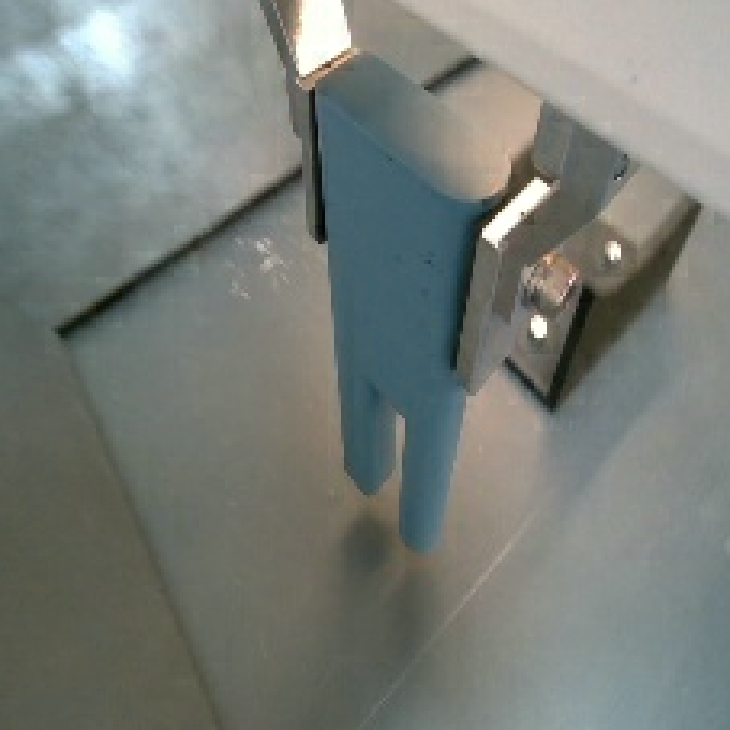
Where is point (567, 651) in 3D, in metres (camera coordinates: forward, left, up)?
(0.226, -0.093, -0.099)

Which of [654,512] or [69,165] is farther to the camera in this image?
[69,165]

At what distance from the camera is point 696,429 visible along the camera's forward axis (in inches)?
10.92

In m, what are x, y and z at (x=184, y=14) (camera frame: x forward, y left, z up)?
(0.345, 0.122, 0.178)

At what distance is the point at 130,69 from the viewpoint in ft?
1.09

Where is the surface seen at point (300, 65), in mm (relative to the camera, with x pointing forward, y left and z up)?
(129, 16, 57)

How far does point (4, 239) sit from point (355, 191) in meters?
0.27

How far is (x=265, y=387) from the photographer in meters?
0.30

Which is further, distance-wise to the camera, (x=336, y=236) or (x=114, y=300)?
(x=114, y=300)

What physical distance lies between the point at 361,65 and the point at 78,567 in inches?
7.64

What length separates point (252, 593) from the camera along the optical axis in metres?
0.24

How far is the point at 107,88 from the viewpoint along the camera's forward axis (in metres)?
0.33

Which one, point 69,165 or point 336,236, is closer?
point 336,236

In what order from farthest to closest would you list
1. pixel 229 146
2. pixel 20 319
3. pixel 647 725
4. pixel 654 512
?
pixel 229 146 → pixel 20 319 → pixel 654 512 → pixel 647 725

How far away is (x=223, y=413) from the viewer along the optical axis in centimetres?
29.2

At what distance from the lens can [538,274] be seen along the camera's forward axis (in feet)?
0.35

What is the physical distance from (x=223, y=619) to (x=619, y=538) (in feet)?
0.65

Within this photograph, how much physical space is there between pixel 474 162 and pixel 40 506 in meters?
0.22

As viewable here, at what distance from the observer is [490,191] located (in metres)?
0.11

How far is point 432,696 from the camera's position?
21.9 centimetres

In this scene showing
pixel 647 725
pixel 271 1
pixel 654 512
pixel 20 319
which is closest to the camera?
pixel 271 1

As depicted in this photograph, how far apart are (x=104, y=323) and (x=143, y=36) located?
0.14 metres

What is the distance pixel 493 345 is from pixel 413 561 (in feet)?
0.47
